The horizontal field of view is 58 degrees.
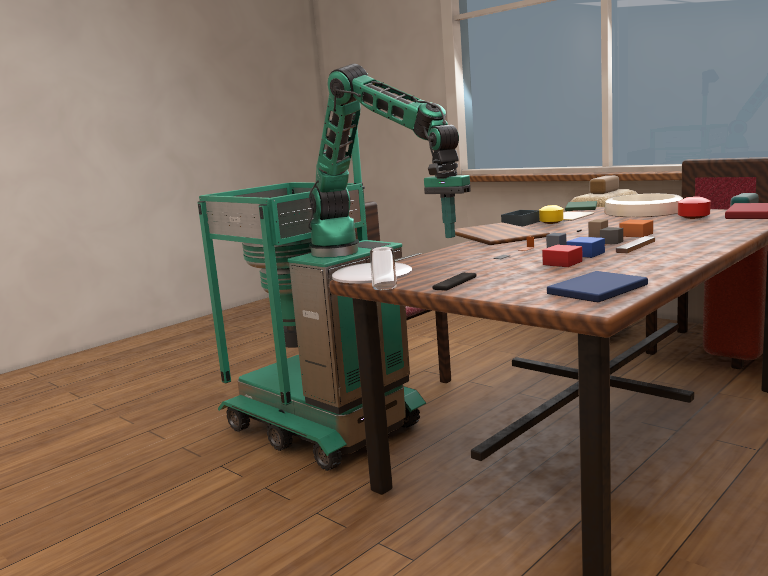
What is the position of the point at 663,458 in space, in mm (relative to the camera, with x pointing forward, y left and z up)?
(2425, -980, -598)

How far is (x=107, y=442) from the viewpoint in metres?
2.947

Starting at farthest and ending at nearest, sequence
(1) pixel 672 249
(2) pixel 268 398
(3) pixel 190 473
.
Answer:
1. (2) pixel 268 398
2. (3) pixel 190 473
3. (1) pixel 672 249

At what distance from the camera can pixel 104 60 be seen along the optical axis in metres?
4.257

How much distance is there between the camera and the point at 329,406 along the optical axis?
251.7 cm

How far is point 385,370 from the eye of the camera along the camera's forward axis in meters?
2.631

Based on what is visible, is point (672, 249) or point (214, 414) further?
point (214, 414)

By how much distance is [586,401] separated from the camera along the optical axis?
169.7 cm

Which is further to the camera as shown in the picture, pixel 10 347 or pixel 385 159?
pixel 385 159

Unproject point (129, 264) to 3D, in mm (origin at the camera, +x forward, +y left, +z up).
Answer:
(4504, 1657, 153)

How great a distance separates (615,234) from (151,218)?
3223 mm

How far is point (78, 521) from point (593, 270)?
6.147 ft

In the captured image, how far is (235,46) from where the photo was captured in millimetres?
4915

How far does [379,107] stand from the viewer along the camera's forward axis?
2087 mm

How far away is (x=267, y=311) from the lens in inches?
193.64

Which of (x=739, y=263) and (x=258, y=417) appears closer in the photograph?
(x=258, y=417)

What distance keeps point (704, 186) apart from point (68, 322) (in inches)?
145.87

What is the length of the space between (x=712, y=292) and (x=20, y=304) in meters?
3.725

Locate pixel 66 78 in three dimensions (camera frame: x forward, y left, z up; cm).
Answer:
(410.6, 188.5, 124.4)

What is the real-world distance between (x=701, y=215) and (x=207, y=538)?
217.5 cm

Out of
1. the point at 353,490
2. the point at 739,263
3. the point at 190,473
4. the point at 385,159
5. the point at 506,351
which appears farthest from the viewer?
the point at 385,159

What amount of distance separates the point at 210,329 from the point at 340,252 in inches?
94.48

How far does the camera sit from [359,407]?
256.3 centimetres
